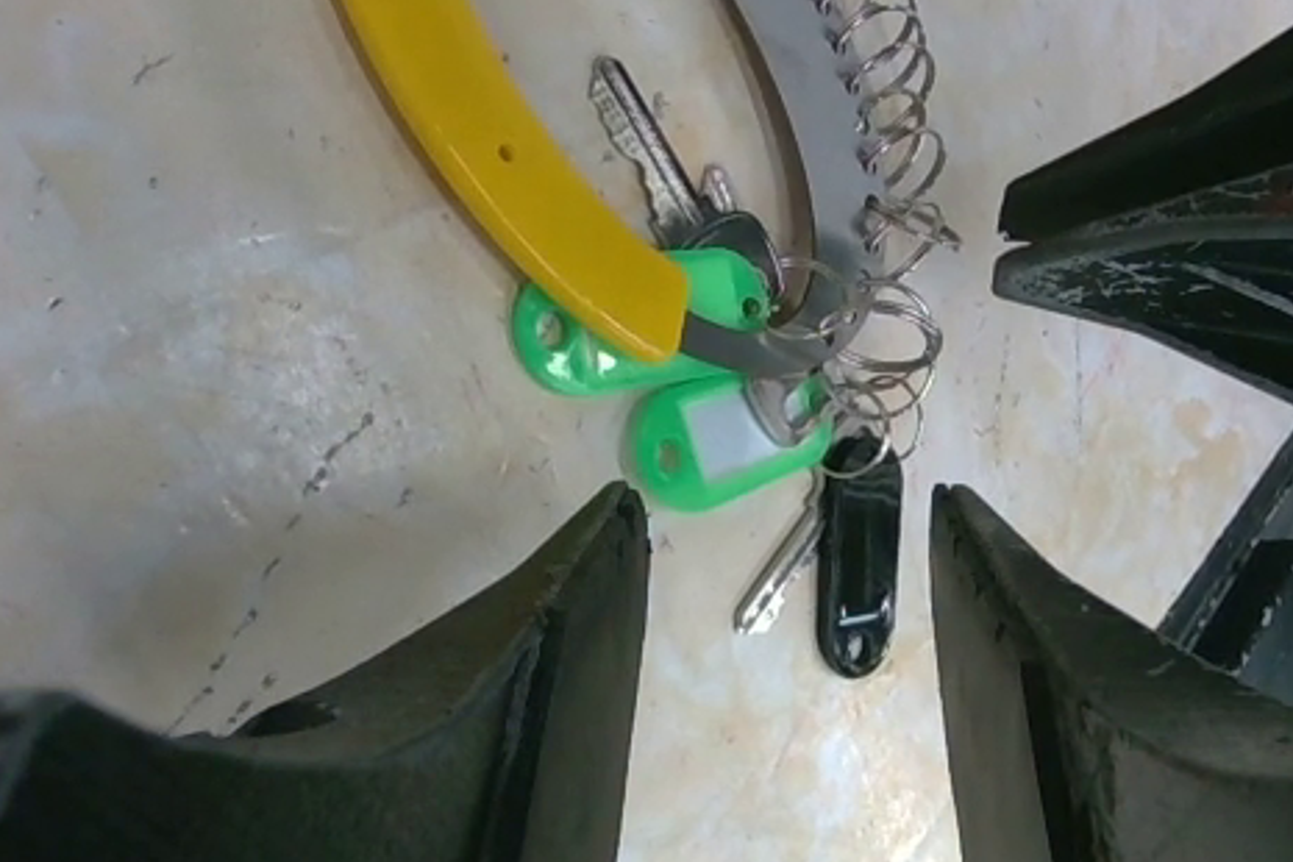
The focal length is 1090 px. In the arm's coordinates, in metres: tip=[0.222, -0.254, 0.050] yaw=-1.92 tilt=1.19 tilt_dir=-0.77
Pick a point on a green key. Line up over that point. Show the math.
Green key: at (704, 449)
Spot straight below the gripper: (615, 517)
Error right in the picture ≈ 0.016 m
Error up in the picture ≈ 0.012 m
Picture right, in the arm's axes = (cos(yaw), sin(yaw)) = (cos(-1.92), sin(-1.92)) = (-0.342, -0.940)
Picture up, in the arm's axes = (-sin(yaw), cos(yaw)) = (0.940, -0.342)
Move = error right * picture right + error up * picture up = 0.016 * (-0.342, -0.940) + 0.012 * (0.940, -0.342) = (0.006, -0.019) m
Target = tip + move = (0.222, -0.254) + (0.006, -0.019) = (0.228, -0.273) m
Distance to move = sqrt(0.006^2 + (-0.019)^2) = 0.01992 m
Already lined up (within 0.02 m)? 0.01992 < 0.02, so yes
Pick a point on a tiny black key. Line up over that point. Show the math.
Tiny black key: at (860, 540)
Spot straight below the gripper: (615, 517)
Error right in the picture ≈ 0.059 m
Error up in the picture ≈ -0.004 m
Picture right, in the arm's axes = (cos(yaw), sin(yaw)) = (cos(-1.92), sin(-1.92)) = (-0.342, -0.940)
Picture up, in the arm's axes = (-sin(yaw), cos(yaw)) = (0.940, -0.342)
Move = error right * picture right + error up * picture up = 0.059 * (-0.342, -0.940) + (-0.004) * (0.940, -0.342) = (-0.024, -0.054) m
Target = tip + move = (0.222, -0.254) + (-0.024, -0.054) = (0.198, -0.308) m
Distance to move = sqrt((-0.024)^2 + (-0.054)^2) = 0.059 m
Already lined up (within 0.02 m)? 0.059 >= 0.02, so no
